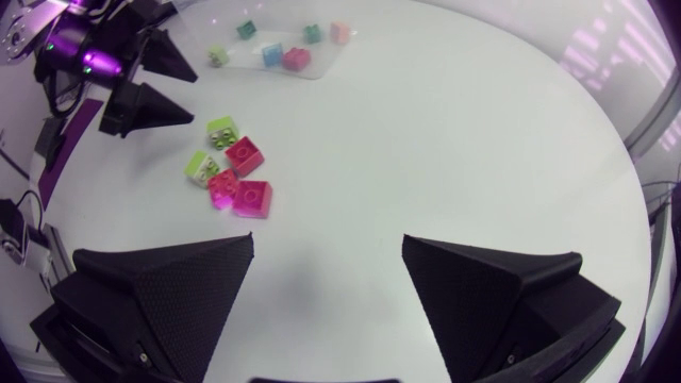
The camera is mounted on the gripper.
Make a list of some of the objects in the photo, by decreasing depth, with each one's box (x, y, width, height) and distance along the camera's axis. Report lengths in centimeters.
1. teal toy block: [237, 20, 19, 20]; 39.5 cm
2. teal toy block: [303, 24, 18, 20]; 36.0 cm
3. pink toy block: [331, 21, 19, 24]; 35.1 cm
4. teal toy block: [207, 46, 22, 21]; 35.1 cm
5. clear plastic tray: [172, 0, 183, 79]; 32.4 cm
6. blue toy block: [262, 44, 21, 23]; 32.4 cm
7. pink toy block: [282, 48, 29, 23]; 32.1 cm
8. teal toy block: [206, 116, 33, 34]; 26.1 cm
9. red toy block: [225, 136, 39, 41]; 24.7 cm
10. lime green toy block: [184, 151, 36, 37]; 23.6 cm
11. pink toy block: [207, 169, 31, 41]; 23.4 cm
12. red toy block: [233, 181, 39, 37]; 22.9 cm

